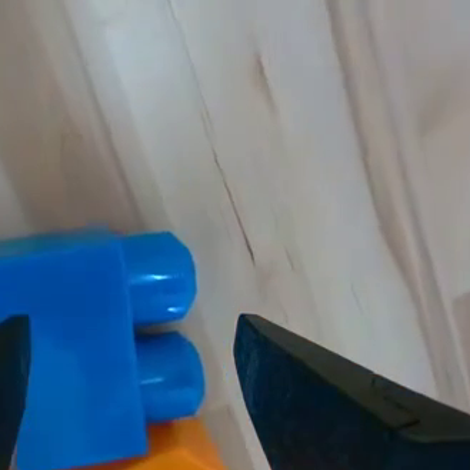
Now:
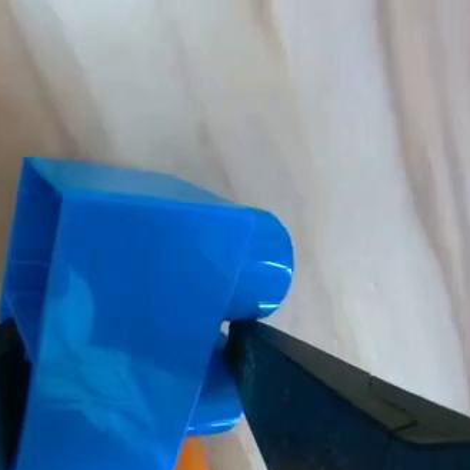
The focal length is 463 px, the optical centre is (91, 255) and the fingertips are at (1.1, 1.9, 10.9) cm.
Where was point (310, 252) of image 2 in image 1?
[300, 265]
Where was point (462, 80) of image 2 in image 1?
[412, 137]
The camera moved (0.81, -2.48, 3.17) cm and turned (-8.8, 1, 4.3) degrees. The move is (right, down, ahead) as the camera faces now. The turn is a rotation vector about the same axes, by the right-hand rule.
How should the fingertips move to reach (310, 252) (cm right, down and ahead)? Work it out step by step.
Match in image 1: (300, 265)
Lens distortion: small
Corrected for the turn = (300, 265) rotated by (8.8, -1, -4.3) degrees = (290, 178)
Disparity in y = 178 − 252 = -74 px
Pixels from centre = 178 − 255 = -77 px
Depth = (focal length × move down − pixels from centre × move ahead) ÷ disparity = (463 × (-2.48) − (-77) × 3.17) ÷ (-74) = (-1148.24 − (-244.09)) ÷ (-74) = -904.15 ÷ (-74) = 12.2 cm
Right of the camera = (x − centre x) × depth ÷ focal length = (310 − 91) × 12.2 ÷ 463 = 5.8 cm
Down from the camera = (y − centre y) × depth ÷ focal length = (252 − 255) × 12.2 ÷ 463 = -0.1 cm
From the fingertips = (right, down, depth) − fingertips = (5.8, -0.1, 12.2) − (1.1, 1.9, 10.9) = (4.7, -2.0, 1.3) cm
Between the fingers? no
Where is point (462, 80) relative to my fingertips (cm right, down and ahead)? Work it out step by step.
Match in image 1: (412, 137)
Lens distortion: small
Corrected for the turn = (412, 137) rotated by (8.8, -1, -4.3) degrees = (405, 34)
Disparity in x = 405 − 462 = -57 px
Pixels from centre = 405 − 91 = 314 px
Depth = (focal length × move right − pixels from centre × move ahead) ÷ disparity = (463 × 0.81 − 314 × 3.17) ÷ (-57) = (375.03 − 995.38) ÷ (-57) = -620.35 ÷ (-57) = 10.9 cm
Right of the camera ≈ 8.9 cm
Down from the camera ≈ -4.2 cm
From the fingertips = (right, down, depth) − fingertips = (8.9, -4.2, 10.9) − (1.1, 1.9, 10.9) = (7.8, -6.1, 0.0) cm
Between the fingers? no
